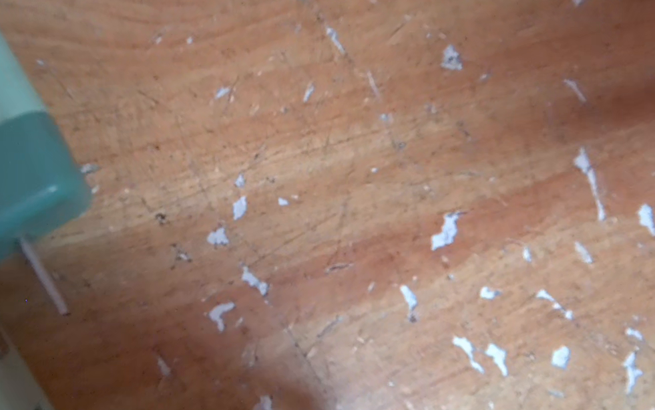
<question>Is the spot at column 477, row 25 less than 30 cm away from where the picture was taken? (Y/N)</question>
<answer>Y</answer>
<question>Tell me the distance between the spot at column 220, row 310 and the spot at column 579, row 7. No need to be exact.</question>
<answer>14 cm</answer>
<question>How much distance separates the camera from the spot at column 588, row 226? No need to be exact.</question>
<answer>15 cm</answer>
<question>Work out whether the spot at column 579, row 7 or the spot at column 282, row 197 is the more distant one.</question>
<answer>the spot at column 579, row 7</answer>
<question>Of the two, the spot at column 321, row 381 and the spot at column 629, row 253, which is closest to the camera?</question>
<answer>the spot at column 321, row 381</answer>
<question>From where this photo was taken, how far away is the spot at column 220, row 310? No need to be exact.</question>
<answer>10 cm</answer>
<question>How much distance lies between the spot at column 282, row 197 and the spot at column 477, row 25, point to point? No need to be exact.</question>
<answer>7 cm</answer>
